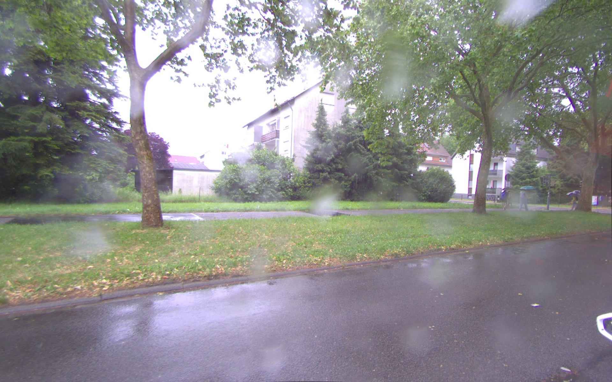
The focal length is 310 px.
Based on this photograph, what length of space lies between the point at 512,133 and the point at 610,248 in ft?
89.8

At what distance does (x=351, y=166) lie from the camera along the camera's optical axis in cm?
3140

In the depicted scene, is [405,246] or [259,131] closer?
[405,246]

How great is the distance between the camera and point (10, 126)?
16297 millimetres

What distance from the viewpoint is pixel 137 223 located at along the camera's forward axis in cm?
799

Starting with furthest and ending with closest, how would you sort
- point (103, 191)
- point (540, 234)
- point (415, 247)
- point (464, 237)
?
1. point (103, 191)
2. point (540, 234)
3. point (464, 237)
4. point (415, 247)

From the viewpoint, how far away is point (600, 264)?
22.1 ft

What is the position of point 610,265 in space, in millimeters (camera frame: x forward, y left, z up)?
(6568, -6329, -1453)

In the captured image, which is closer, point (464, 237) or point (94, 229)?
point (94, 229)

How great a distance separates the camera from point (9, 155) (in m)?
15.9

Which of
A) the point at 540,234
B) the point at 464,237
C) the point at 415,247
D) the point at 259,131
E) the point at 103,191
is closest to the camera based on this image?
the point at 415,247

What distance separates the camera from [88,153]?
18.5m

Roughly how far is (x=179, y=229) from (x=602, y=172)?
66.5 metres

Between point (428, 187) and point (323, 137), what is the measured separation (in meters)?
13.7

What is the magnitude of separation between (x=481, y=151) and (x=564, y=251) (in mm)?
9014

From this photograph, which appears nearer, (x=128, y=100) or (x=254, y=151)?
(x=128, y=100)

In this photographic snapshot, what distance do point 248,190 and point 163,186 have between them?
303 inches

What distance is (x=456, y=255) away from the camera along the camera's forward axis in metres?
8.23

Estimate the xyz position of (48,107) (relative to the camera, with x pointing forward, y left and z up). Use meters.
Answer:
(17.36, 14.35, 4.58)

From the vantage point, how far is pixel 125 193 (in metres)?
20.8

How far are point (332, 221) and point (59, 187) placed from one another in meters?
18.0

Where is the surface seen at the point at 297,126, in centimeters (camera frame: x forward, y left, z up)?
(3428, 117, 698)

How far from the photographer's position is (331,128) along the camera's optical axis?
3123 centimetres
